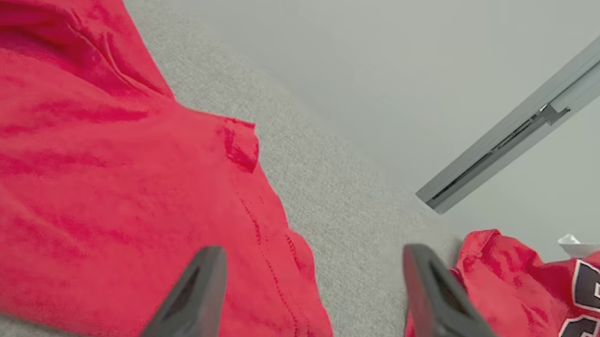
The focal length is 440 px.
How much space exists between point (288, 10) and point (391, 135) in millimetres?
246

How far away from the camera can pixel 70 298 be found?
138mm

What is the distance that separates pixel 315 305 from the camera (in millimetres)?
185

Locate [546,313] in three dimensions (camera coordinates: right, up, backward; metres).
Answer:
(0.208, -0.121, -0.346)

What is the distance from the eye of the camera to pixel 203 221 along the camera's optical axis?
0.190 m

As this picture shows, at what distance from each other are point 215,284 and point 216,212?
10.5 cm

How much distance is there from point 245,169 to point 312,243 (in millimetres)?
55

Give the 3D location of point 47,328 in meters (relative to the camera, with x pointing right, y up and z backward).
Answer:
(-0.079, -0.050, -0.135)

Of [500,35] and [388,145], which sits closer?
[500,35]

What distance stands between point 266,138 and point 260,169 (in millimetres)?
43

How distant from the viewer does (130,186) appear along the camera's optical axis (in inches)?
7.19

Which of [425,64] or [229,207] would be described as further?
[425,64]

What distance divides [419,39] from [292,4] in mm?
190

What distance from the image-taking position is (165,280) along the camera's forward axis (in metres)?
0.163

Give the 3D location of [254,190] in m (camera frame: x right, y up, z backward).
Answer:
(-0.024, -0.012, -0.239)

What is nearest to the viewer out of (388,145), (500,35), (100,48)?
(100,48)

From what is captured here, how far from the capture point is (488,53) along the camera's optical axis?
646mm

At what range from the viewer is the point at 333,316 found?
21.2 cm

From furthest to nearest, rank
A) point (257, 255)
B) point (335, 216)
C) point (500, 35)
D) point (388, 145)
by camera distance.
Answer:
point (388, 145) → point (500, 35) → point (335, 216) → point (257, 255)

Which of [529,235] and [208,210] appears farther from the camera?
[529,235]

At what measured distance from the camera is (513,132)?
694 millimetres

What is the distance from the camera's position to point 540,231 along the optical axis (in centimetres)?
74.1

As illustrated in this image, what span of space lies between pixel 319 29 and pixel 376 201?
41.2 centimetres
